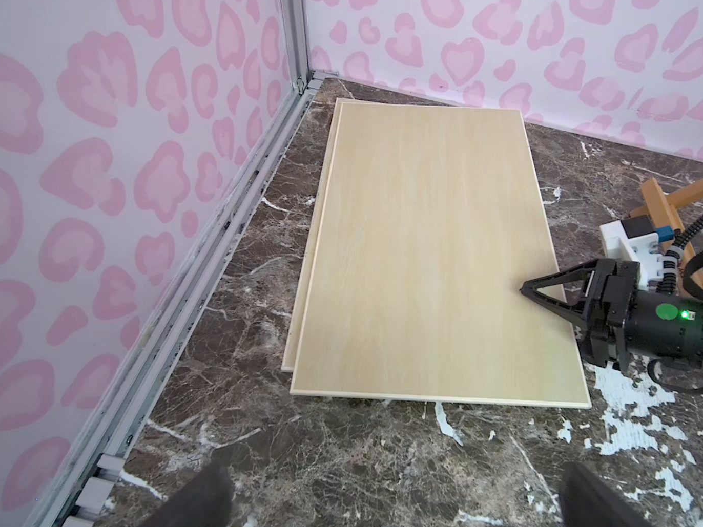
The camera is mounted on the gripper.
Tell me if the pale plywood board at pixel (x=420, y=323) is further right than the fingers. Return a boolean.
True

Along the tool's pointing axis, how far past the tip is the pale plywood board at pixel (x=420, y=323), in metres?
0.27 metres.

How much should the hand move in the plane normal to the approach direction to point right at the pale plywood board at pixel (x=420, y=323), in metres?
Right 0.03 metres, down 0.13 metres.

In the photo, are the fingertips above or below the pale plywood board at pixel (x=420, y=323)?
Below.

